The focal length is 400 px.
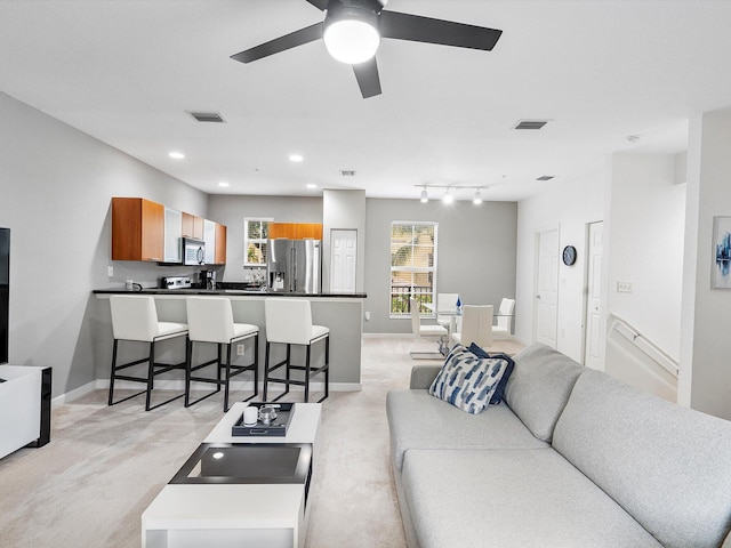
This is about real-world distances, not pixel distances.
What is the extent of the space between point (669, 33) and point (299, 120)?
8.42 feet

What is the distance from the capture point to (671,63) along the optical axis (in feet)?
7.95

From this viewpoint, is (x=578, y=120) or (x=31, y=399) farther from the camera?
(x=578, y=120)

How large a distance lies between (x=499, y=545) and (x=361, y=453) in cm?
168

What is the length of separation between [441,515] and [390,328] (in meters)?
6.14

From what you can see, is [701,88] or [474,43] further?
[701,88]

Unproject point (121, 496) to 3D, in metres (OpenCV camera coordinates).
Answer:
(-1.35, 1.23, 2.23)

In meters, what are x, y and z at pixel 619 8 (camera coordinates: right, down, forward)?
(1.20, -1.26, 1.92)

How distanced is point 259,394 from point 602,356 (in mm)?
3602

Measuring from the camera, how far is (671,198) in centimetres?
428

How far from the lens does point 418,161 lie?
4.79 meters

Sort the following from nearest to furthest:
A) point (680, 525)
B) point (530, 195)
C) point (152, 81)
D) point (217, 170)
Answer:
point (680, 525) < point (152, 81) < point (217, 170) < point (530, 195)

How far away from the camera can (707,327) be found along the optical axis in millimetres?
3250

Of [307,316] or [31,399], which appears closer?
[31,399]

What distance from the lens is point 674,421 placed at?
55.1 inches

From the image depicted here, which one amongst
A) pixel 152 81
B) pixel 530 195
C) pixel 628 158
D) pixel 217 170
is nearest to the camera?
pixel 152 81

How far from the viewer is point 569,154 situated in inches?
173

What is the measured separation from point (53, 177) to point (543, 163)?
500 cm

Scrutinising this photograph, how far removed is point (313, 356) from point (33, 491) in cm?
236

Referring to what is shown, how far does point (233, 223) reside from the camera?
24.4ft

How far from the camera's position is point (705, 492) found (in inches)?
46.6

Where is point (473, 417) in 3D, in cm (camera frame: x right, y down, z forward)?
(61, 80, 227)

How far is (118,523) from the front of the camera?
6.57 feet
